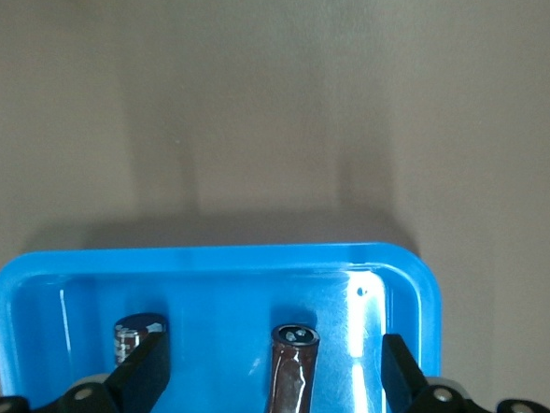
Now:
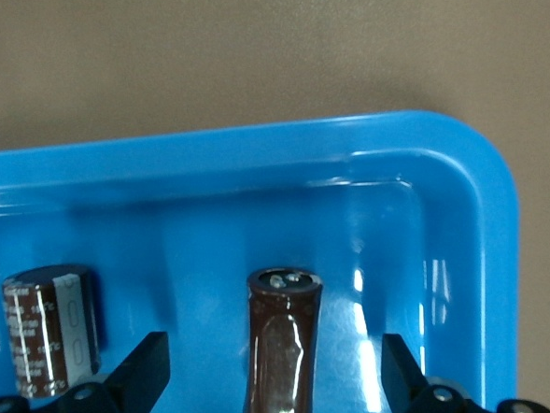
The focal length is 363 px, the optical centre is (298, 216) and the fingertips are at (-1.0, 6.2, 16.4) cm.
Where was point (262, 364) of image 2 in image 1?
[278, 389]
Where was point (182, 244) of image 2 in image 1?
[227, 303]
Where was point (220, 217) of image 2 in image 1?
[254, 288]
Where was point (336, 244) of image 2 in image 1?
[330, 310]
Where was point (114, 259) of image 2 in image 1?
[179, 310]
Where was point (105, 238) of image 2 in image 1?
[176, 297]
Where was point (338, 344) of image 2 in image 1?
[328, 377]
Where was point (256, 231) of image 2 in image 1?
[277, 298]
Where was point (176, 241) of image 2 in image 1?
[223, 301]
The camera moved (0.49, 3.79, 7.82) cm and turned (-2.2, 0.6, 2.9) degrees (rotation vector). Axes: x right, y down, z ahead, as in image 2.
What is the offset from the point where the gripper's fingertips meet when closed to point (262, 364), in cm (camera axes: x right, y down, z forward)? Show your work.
Match in image 1: (278, 389)
Lens distortion: small
Corrected for the turn = (278, 389) rotated by (2.2, -0.6, -2.9) degrees = (283, 373)
Disparity in x = 283 − 262 = 21 px
Pixels from centre = 283 − 298 = -15 px
Depth = (focal length × move right − pixels from centre × move ahead) ÷ disparity = (363 × 0.49 − (-15) × 7.82) ÷ 21 = (177.87 − (-117.3)) ÷ 21 = 295.17 ÷ 21 = 14.1 cm
Right of the camera = (x − centre x) × depth ÷ focal length = (262 − 298) × 14.1 ÷ 363 = -1.4 cm
Down from the camera = (y − centre y) × depth ÷ focal length = (364 − 216) × 14.1 ÷ 363 = 5.7 cm
Offset = (right, down, depth) − fingertips = (-1.4, 5.7, 14.1) − (-1.0, 6.2, 16.4) = (-0.4, -0.5, -2.3) cm
Between the fingers? yes
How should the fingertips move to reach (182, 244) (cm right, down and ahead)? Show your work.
Match in image 1: (227, 303)
Lens distortion: small
Corrected for the turn = (227, 303) rotated by (2.2, -0.6, -2.9) degrees = (228, 292)
Disparity in y = 292 − 244 = 48 px
Pixels from centre = 292 − 216 = 76 px
Depth = (focal length × move down − pixels from centre × move ahead) ÷ disparity = (363 × 3.79 − 76 × 7.82) ÷ 48 = (1375.77 − 594.32) ÷ 48 = 781.45 ÷ 48 = 16.3 cm
Right of the camera = (x − centre x) × depth ÷ focal length = (182 − 298) × 16.3 ÷ 363 = -5.2 cm
Down from the camera = (y − centre y) × depth ÷ focal length = (244 − 216) × 16.3 ÷ 363 = 1.3 cm
Offset = (right, down, depth) − fingertips = (-5.2, 1.3, 16.3) − (-1.0, 6.2, 16.4) = (-4.2, -4.9, -0.1) cm
Between the fingers? no
